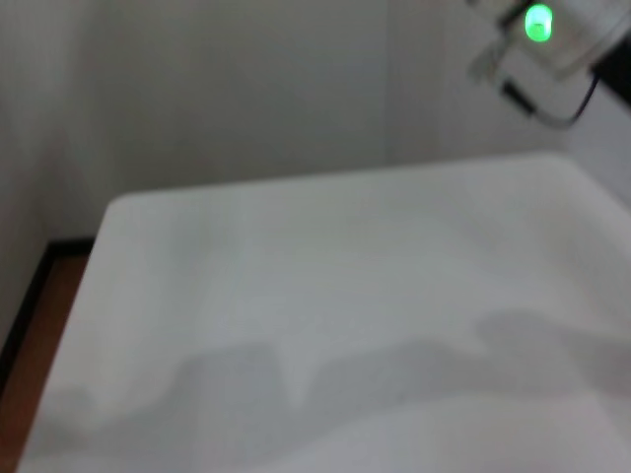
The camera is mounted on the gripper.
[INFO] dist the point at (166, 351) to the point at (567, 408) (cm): 36.6
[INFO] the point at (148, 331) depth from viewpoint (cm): 60.6
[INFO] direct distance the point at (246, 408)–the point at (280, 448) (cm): 5.3
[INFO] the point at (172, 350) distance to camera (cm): 58.2
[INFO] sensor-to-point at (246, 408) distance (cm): 51.8
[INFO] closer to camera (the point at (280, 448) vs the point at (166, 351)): point at (280, 448)
